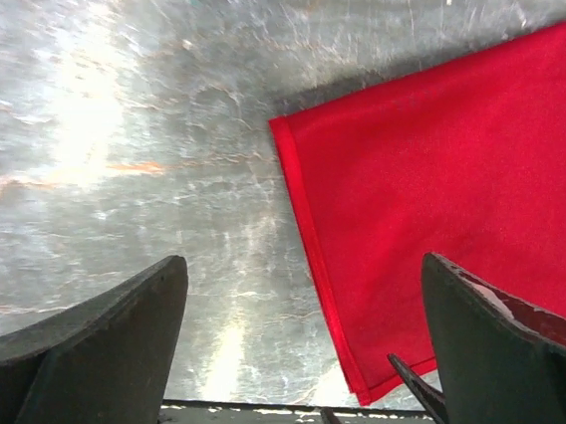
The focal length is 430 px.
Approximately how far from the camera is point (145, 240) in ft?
0.804

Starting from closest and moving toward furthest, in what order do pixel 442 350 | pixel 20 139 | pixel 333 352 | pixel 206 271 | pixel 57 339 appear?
pixel 57 339, pixel 442 350, pixel 20 139, pixel 206 271, pixel 333 352

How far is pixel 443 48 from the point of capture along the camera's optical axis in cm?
22.6

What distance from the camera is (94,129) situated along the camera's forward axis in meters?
0.214

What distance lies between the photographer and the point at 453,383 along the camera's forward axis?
11.3cm

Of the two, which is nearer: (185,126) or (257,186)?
(185,126)

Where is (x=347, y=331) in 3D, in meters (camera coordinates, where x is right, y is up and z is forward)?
(0.045, -0.084, 0.299)

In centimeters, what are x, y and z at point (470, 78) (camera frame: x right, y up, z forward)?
(10.3, 7.3, 22.9)

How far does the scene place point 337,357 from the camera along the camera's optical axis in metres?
0.314

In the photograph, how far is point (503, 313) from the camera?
0.090 meters

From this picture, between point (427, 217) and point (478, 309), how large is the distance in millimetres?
181

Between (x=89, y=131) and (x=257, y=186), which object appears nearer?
(x=89, y=131)

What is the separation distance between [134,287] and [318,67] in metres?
0.152

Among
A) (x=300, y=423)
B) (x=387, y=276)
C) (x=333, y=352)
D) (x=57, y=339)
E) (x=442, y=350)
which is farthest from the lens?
(x=300, y=423)

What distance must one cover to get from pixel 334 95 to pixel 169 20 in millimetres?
88

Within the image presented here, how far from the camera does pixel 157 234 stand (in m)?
0.244

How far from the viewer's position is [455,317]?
11.2cm

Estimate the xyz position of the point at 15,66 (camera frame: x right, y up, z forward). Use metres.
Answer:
(-0.118, 0.065, 0.196)

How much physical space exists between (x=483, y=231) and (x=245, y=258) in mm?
161

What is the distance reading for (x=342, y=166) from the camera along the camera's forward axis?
0.784 ft

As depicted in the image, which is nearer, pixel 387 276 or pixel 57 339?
pixel 57 339

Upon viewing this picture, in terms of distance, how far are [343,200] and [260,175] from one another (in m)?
0.051

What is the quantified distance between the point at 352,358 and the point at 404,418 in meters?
0.103
